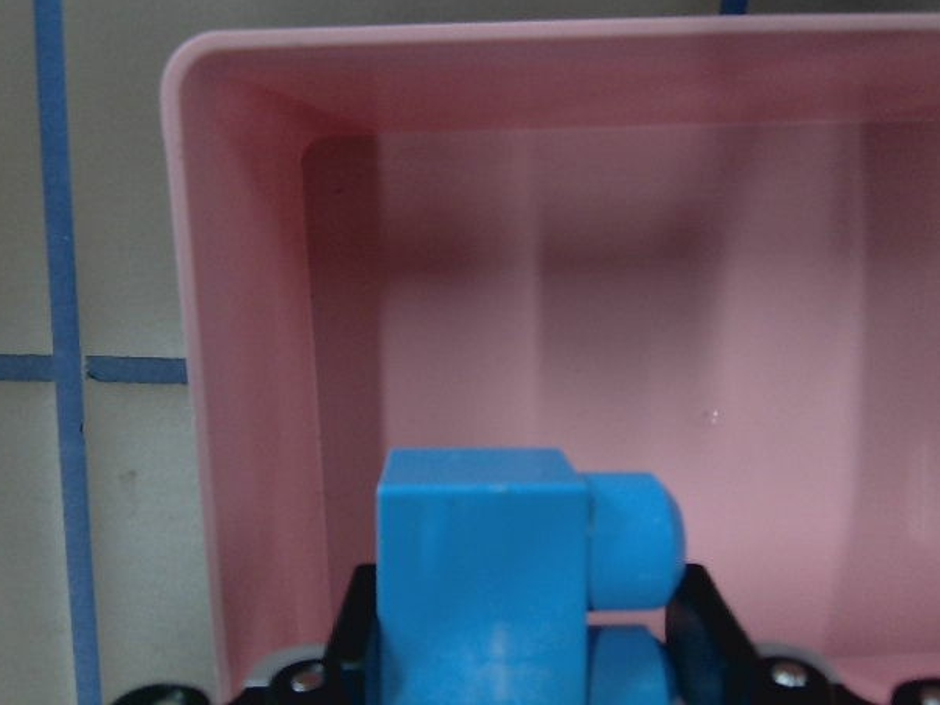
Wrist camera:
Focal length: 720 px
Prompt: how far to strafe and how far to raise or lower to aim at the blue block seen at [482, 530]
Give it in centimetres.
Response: 1.2 left / 2.7 up

